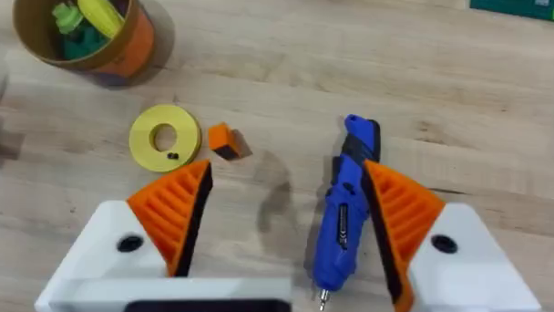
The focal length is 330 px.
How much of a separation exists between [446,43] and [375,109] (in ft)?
0.439

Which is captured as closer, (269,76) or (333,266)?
(333,266)

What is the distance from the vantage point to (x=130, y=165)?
440mm

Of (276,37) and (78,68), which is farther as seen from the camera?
(276,37)

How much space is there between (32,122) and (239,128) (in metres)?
0.285

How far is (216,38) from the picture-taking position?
46.0 cm

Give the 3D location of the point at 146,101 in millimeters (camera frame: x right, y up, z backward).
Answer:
(-177, 74, -452)

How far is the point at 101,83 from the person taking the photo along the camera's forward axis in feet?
1.493

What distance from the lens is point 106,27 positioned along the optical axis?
0.393 metres

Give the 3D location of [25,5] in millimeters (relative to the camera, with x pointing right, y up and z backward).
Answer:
(-292, 175, -386)

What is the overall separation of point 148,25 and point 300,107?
0.217 metres

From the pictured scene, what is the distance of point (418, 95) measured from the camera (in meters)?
0.434

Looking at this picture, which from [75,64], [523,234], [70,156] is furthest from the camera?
[70,156]

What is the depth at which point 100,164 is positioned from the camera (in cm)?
44.2

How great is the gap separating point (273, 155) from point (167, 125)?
145mm

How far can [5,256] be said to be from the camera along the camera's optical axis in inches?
16.96

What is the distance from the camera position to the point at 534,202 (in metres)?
0.407

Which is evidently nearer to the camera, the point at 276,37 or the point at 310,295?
the point at 310,295

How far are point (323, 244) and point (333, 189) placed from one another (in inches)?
2.51

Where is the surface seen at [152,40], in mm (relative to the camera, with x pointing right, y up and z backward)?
(-164, 153, -438)

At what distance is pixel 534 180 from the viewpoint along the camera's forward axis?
0.411 meters

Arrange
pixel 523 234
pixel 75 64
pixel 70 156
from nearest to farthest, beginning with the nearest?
pixel 75 64
pixel 523 234
pixel 70 156

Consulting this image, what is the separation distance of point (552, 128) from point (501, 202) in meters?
0.117
